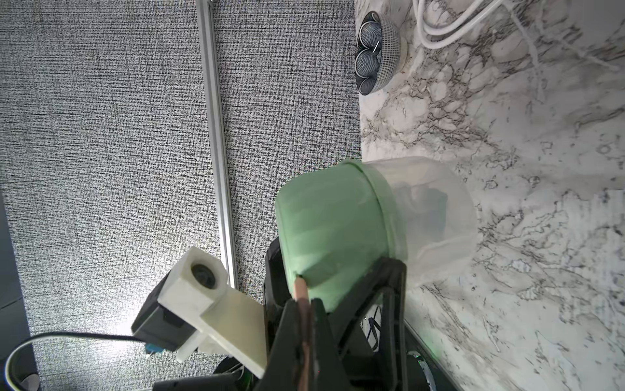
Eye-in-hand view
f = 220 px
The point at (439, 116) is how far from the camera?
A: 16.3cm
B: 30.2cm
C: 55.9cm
B: 30.2cm
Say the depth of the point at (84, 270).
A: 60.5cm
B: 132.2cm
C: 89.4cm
A: 60.5cm
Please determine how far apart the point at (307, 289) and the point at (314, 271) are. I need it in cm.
1.0cm
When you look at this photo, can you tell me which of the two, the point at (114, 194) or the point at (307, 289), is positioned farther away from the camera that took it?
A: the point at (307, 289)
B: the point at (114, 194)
B: the point at (114, 194)
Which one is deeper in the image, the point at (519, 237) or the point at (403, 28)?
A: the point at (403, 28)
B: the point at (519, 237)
A: the point at (403, 28)
